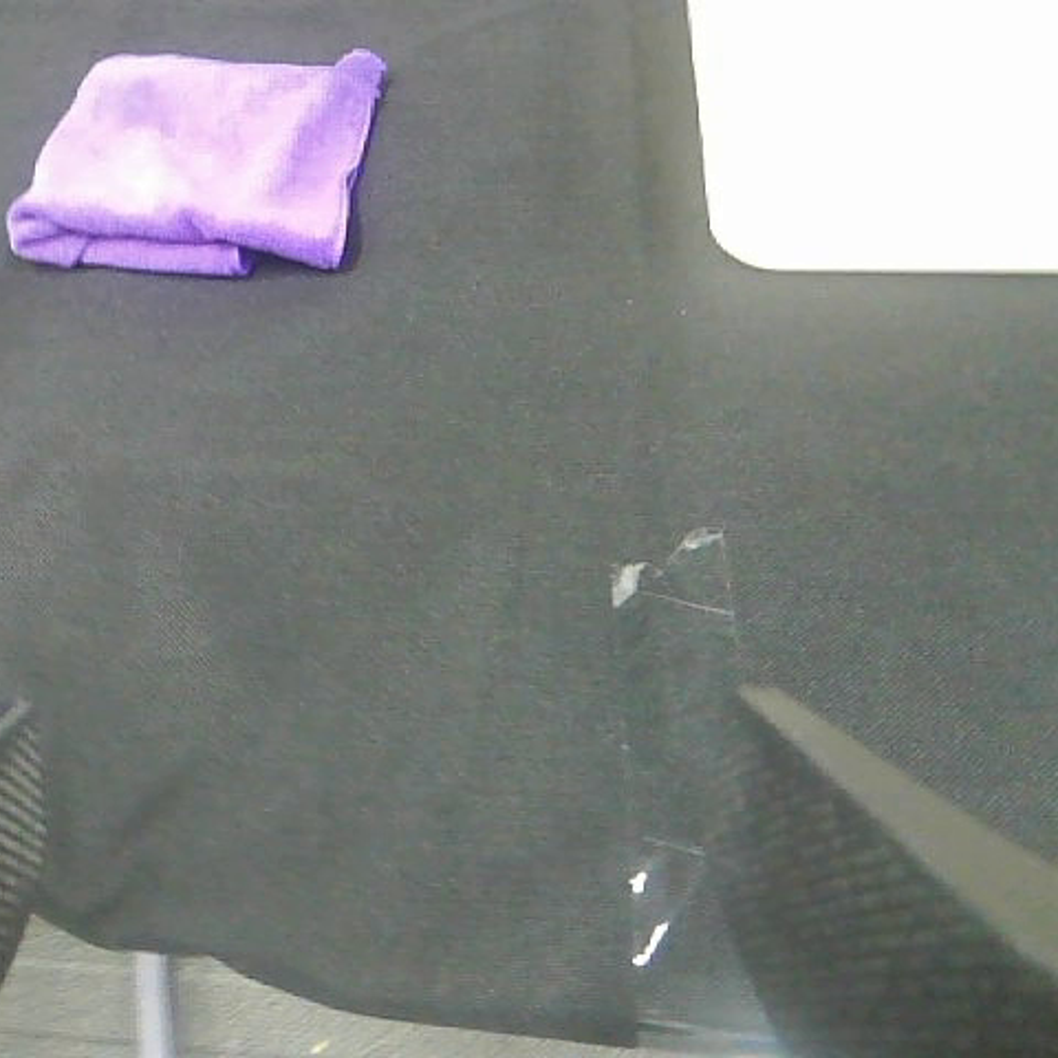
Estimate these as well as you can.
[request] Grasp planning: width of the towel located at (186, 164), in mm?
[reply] 169
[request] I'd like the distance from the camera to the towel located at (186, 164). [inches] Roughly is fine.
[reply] 23
